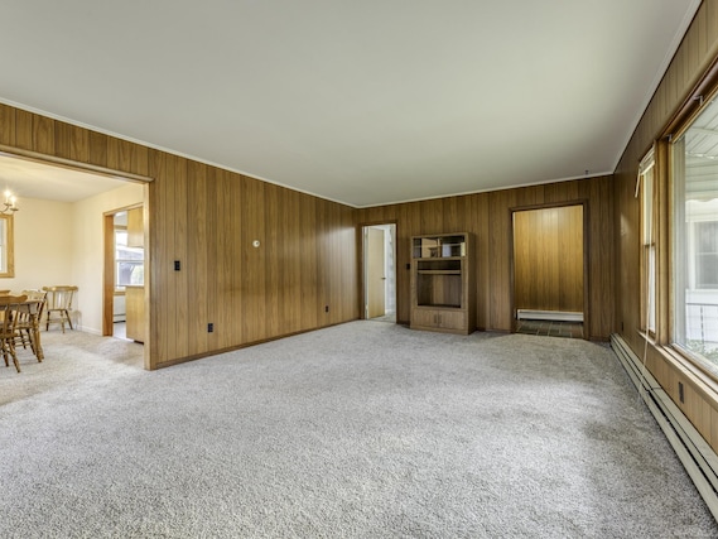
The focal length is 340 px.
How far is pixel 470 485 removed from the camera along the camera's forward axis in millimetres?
1683

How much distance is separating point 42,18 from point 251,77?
1.12 m

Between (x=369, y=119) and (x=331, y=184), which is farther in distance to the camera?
(x=331, y=184)

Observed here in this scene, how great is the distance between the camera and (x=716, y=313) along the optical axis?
84.9 inches

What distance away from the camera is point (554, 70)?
7.88ft

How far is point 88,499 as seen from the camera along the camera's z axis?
1509mm

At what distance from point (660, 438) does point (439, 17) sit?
2.74 meters

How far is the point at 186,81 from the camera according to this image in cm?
236

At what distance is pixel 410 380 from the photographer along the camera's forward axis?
3237 millimetres

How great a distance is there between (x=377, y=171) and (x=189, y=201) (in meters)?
2.43

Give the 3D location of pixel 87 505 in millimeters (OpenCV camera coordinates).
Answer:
(-1223, 1060, 1470)

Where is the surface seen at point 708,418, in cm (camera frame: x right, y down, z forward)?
(177, 76, 185)

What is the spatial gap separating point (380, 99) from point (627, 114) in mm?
2232

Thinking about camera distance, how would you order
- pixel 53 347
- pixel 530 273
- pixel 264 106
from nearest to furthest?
pixel 264 106, pixel 53 347, pixel 530 273

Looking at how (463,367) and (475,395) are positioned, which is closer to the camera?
(475,395)

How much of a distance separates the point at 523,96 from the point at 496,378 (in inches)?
96.5

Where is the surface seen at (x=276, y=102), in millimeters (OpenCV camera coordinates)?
(-666, -1335, 2706)

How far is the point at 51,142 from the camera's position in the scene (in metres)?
2.79

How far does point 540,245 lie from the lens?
23.8ft

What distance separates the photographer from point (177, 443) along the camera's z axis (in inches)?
79.5

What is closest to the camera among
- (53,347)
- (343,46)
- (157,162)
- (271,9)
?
(271,9)

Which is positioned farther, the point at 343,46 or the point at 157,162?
the point at 157,162

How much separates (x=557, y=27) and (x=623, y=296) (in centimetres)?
345
